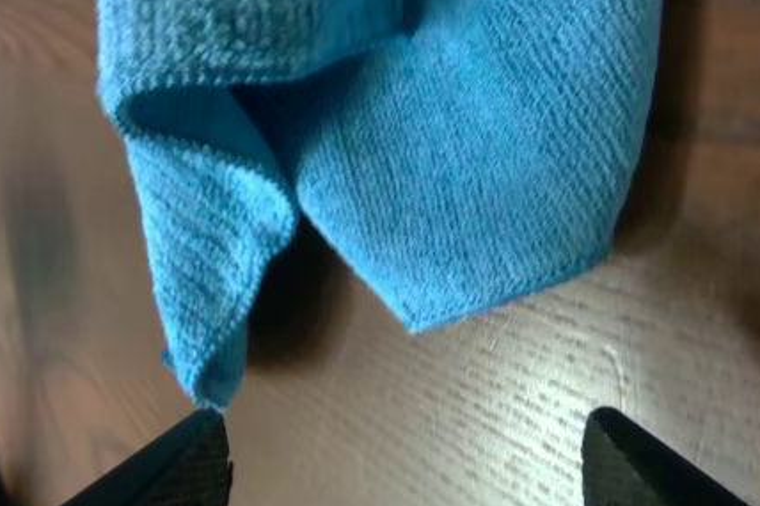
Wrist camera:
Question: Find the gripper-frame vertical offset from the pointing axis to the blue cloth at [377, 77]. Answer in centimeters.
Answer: The gripper should go 5 centimeters up.

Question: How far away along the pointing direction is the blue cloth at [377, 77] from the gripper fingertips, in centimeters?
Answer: The blue cloth at [377, 77]: 8 centimeters.

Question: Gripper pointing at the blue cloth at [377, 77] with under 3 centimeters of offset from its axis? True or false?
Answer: False

